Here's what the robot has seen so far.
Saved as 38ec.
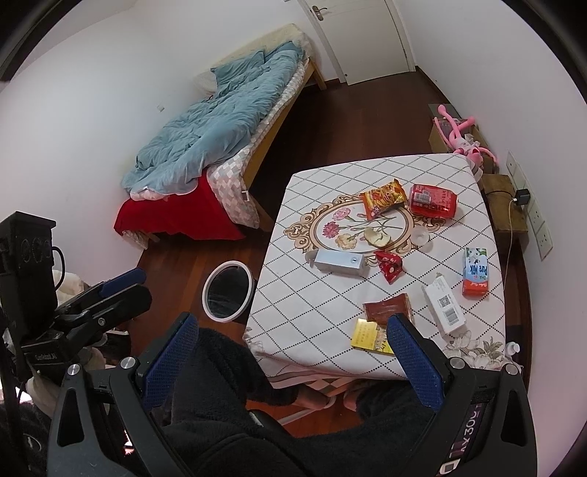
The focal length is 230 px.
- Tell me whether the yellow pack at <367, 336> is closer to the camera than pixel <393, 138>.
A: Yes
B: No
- A
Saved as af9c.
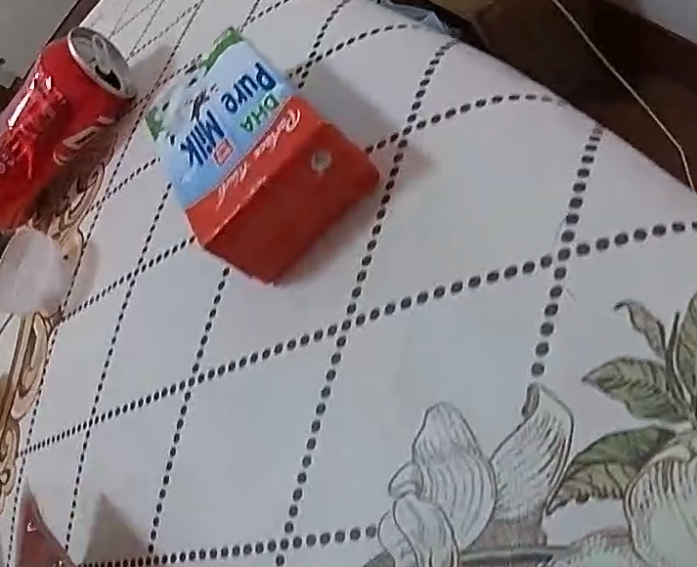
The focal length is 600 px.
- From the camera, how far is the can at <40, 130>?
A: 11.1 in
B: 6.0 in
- A
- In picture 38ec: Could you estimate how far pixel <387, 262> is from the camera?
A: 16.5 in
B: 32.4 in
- A
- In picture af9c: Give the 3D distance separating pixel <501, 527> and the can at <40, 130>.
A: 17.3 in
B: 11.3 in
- B
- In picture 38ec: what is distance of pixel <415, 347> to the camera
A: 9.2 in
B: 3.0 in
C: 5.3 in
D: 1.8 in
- B
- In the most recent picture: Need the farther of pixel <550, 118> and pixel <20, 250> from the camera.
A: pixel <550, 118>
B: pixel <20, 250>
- B
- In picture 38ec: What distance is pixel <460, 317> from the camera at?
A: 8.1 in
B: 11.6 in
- B
